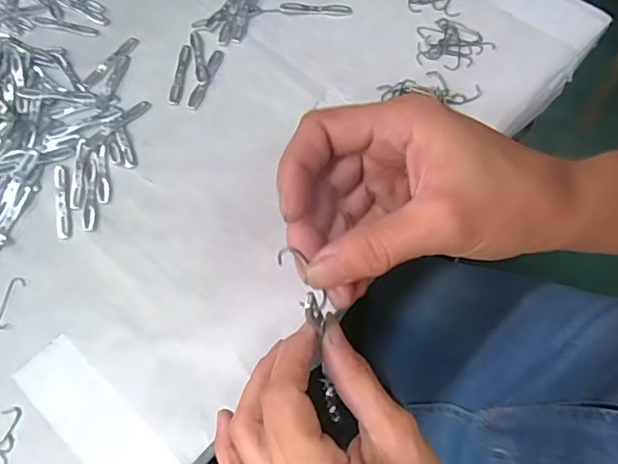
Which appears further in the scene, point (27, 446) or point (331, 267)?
point (27, 446)

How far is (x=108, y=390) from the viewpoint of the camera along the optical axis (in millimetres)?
377

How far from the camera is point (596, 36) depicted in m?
0.489

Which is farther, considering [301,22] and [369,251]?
[301,22]

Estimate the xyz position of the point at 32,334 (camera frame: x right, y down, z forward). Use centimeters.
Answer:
(-20.9, 7.7, 39.9)

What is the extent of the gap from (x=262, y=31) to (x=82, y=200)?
0.233 metres

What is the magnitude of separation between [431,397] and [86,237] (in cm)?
32.3

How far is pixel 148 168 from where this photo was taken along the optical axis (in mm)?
456

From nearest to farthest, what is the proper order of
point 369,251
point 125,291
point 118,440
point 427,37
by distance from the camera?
1. point 369,251
2. point 118,440
3. point 125,291
4. point 427,37

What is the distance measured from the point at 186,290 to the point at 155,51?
0.248 m

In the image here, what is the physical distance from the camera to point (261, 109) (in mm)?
479

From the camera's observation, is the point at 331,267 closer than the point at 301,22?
Yes

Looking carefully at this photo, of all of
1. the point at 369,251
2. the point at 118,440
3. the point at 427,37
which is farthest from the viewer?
the point at 427,37

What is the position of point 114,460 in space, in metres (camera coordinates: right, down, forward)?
(-0.132, 0.155, 0.359)

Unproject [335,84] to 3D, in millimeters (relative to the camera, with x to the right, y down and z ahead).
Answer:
(24, -134, 478)

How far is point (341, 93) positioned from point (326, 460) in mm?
346

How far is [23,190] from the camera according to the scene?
443mm

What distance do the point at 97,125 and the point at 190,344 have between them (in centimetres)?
22.0

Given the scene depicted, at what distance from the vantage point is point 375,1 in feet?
1.715

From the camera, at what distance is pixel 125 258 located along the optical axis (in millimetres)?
422

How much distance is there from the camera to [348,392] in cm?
23.1

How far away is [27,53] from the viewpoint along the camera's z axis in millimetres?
505

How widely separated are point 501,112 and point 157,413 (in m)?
0.373
